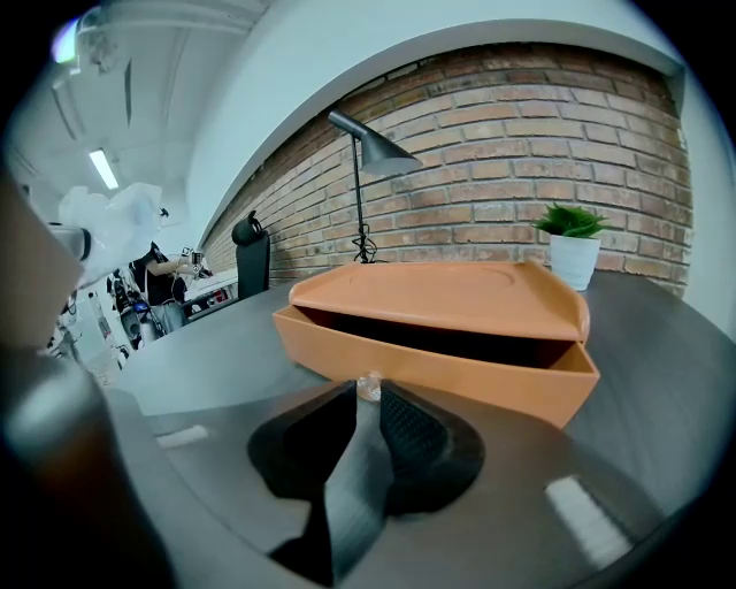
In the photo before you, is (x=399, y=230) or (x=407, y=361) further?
(x=399, y=230)

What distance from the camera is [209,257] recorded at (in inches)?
102.77

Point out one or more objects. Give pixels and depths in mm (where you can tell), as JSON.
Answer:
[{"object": "lamp", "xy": [367, 148], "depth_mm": 365}, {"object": "small clear knob", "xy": [368, 382]}]

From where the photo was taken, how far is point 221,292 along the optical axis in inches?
57.44

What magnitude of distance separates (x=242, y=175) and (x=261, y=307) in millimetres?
1064

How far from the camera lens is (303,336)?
0.479 feet

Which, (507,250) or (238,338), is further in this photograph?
(507,250)

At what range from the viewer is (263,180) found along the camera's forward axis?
35.69 inches

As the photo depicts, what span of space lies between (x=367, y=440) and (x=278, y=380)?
11.9cm

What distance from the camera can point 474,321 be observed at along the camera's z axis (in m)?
0.100

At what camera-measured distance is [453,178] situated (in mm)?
423

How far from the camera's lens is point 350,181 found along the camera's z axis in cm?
61.0

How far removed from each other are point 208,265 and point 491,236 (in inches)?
176.64

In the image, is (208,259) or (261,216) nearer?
(261,216)

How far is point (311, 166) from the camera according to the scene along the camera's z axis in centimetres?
68.1

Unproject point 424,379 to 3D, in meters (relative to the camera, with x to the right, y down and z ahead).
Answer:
(0.039, 0.056, 0.105)

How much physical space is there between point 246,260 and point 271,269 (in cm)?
21.6

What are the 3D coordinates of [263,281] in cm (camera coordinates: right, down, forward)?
(-56.7, -7.0, 88.3)
